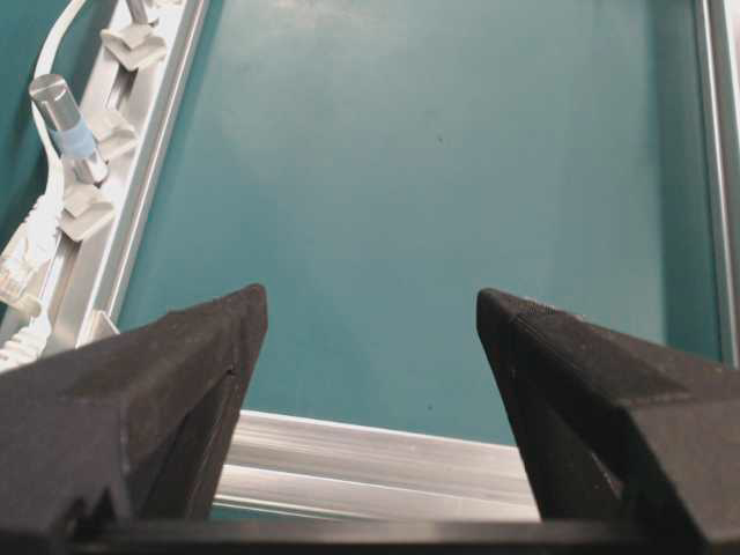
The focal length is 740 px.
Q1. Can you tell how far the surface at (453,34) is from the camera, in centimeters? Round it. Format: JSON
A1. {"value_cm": 36}

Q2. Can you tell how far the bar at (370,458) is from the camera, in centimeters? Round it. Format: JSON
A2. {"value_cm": 25}

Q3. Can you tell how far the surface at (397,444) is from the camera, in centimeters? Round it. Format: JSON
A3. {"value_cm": 25}

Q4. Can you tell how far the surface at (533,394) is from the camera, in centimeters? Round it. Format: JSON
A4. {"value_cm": 13}

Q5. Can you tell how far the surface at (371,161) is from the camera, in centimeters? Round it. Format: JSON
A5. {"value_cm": 32}

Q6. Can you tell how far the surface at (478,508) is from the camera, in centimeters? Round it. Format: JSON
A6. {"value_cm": 24}

